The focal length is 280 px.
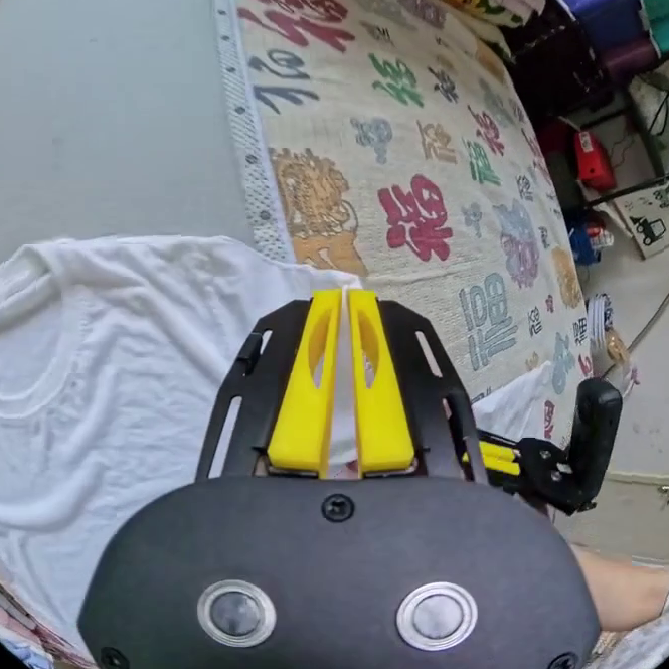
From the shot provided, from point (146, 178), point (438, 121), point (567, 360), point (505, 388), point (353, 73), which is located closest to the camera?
point (146, 178)

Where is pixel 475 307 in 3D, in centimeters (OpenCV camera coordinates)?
(23.3, -3.9, 43.1)

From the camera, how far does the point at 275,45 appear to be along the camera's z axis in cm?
24.5

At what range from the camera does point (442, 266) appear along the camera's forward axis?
1.289 ft

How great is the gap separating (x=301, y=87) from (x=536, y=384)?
0.69m

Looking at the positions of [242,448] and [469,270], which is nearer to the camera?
[242,448]

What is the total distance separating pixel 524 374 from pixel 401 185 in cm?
44.6

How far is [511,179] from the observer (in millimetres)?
501

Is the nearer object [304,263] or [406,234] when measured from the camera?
[304,263]

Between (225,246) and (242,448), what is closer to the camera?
(242,448)

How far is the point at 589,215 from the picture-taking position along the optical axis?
1084 millimetres

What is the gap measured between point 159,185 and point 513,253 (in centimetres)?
60.8

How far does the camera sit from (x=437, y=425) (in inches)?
2.80

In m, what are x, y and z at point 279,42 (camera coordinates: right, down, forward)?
(-0.084, -0.395, 0.247)

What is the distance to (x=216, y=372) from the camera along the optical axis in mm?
231

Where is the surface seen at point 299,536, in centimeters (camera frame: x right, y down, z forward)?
(-0.7, 3.9, 4.8)

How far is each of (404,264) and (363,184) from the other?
0.389 feet

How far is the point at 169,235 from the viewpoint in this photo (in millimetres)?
221

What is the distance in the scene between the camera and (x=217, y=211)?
239mm

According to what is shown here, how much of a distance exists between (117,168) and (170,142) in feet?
0.20

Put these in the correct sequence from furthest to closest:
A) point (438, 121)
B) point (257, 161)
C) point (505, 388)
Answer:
1. point (505, 388)
2. point (438, 121)
3. point (257, 161)

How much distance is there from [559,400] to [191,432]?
84.2 cm

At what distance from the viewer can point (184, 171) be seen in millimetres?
219
